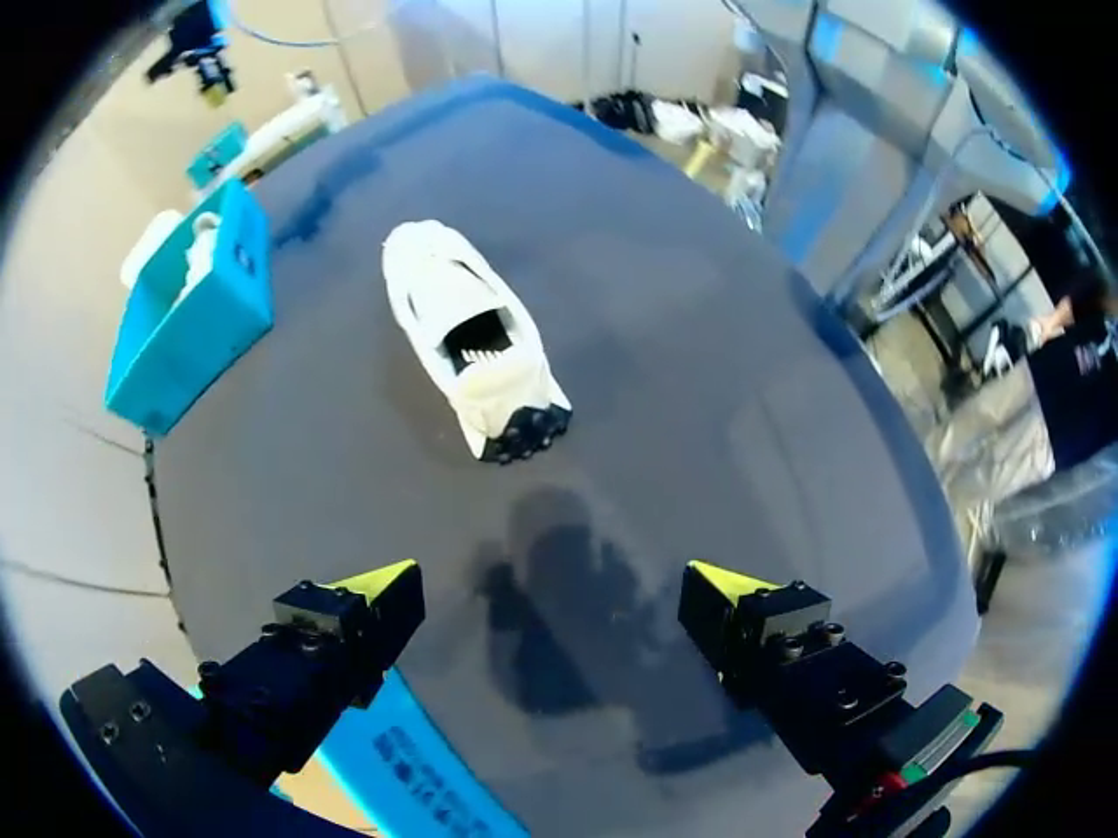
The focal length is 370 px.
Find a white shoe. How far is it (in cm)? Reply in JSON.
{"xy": [472, 332], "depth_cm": 30.8}
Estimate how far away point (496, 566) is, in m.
0.290
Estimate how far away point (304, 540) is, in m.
0.296
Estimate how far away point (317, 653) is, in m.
0.052
